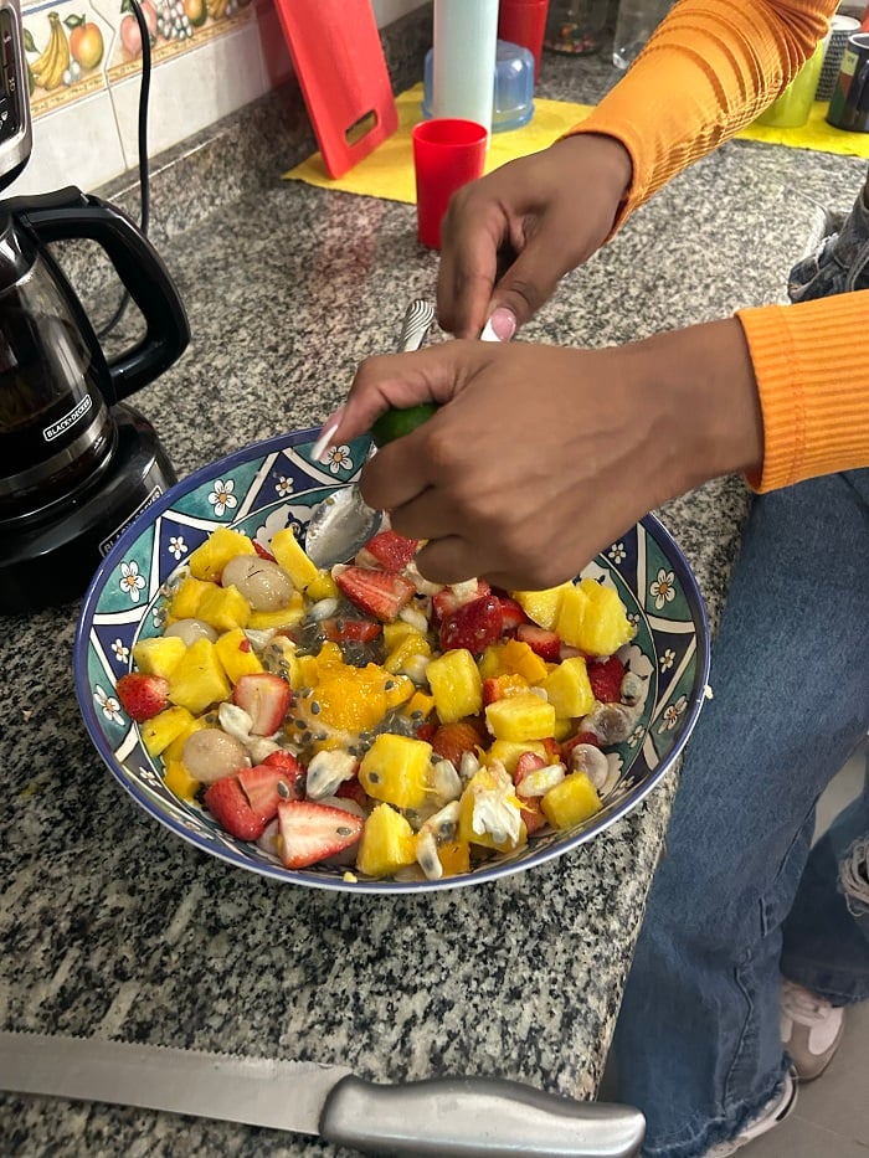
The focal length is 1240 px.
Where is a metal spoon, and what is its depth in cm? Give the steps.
Pixel: (348, 502)
Opposite edges: (325, 566), (430, 305)
Size in pixels = √((430 − 325)² + (566 − 305)²) = 281 px
Real size ≈ 17.2 cm
Depth = focal length × real size ÷ size in pixels = 1240 × 17.2 ÷ 281 = 75.9 cm
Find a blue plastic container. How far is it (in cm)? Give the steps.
Pixel: (503, 87)
Opposite edges: (422, 87), (533, 87)
Size in pixels = 533 − 422 = 111 px
Real size ≈ 11.0 cm
Depth = focal length × real size ÷ size in pixels = 1240 × 11.0 ÷ 111 = 122.9 cm
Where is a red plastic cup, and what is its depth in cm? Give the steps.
Pixel: (443, 168)
Opposite edges: (422, 243), (457, 119)
Size in pixels = √((457 − 422)² + (243 − 119)²) = 129 px
Real size ≈ 10.6 cm
Depth = focal length × real size ÷ size in pixels = 1240 × 10.6 ÷ 129 = 101.9 cm
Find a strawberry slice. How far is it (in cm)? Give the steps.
Pixel: (314, 832)
Opposite edges: (281, 835), (364, 825)
Size in pixels = √((364 − 281)² + (835 − 825)²) = 84 px
Real size ≈ 4.2 cm
Depth = focal length × real size ÷ size in pixels = 1240 × 4.2 ÷ 84 = 62.0 cm
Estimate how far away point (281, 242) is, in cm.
107.6
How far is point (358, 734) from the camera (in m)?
0.671
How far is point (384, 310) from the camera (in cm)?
99.6
